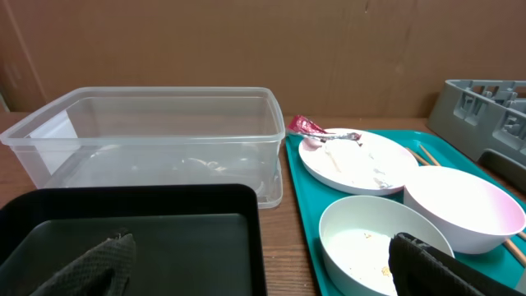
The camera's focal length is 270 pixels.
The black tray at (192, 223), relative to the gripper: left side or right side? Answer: Easy: left.
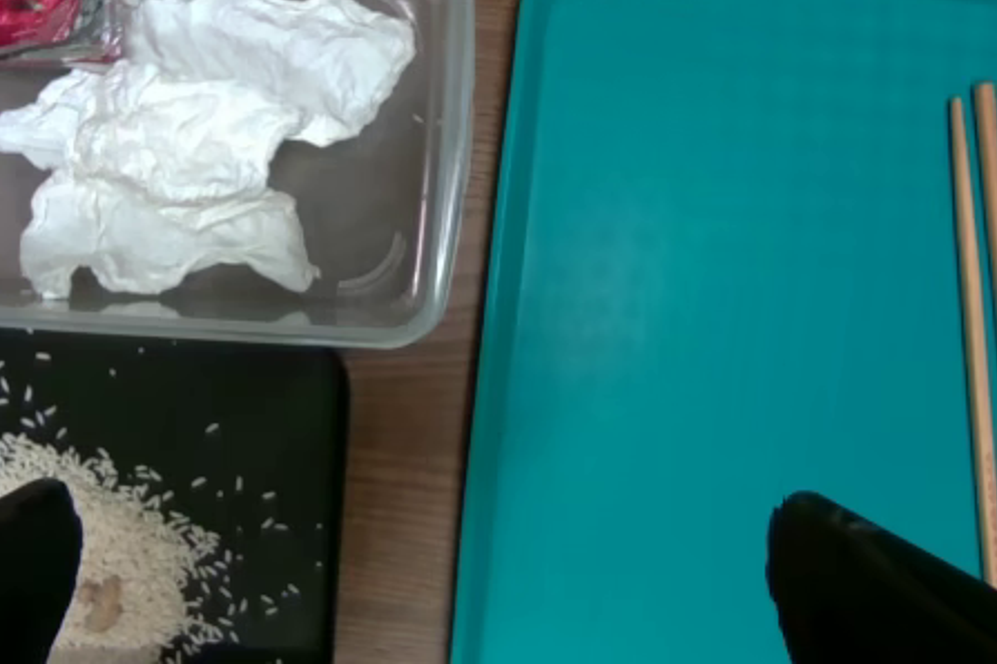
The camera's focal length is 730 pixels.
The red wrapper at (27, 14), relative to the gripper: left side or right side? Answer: Easy: left.
